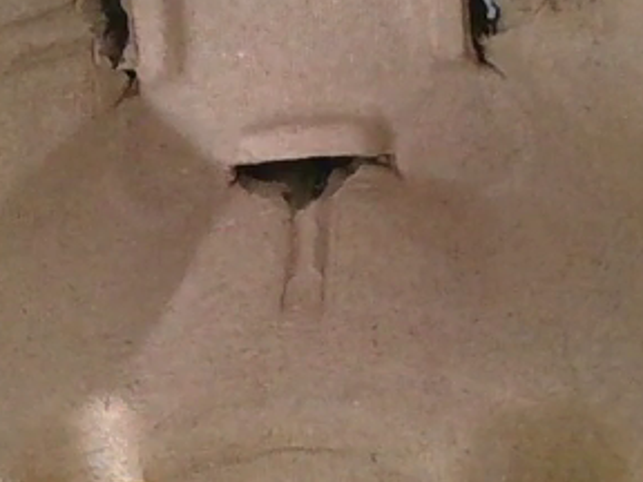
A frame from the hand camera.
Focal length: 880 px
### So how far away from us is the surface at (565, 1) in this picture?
about 9.2 centimeters

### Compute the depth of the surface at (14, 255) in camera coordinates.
about 9.8 centimeters

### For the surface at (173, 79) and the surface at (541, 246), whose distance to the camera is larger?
the surface at (173, 79)

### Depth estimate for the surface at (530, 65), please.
about 10.1 centimeters

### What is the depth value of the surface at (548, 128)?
about 10.0 centimeters

